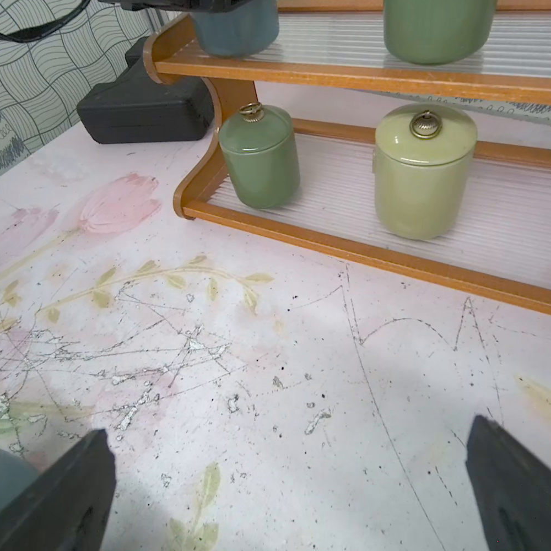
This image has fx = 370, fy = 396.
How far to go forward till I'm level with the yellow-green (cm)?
21.6
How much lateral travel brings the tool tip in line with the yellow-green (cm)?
right: 10.3
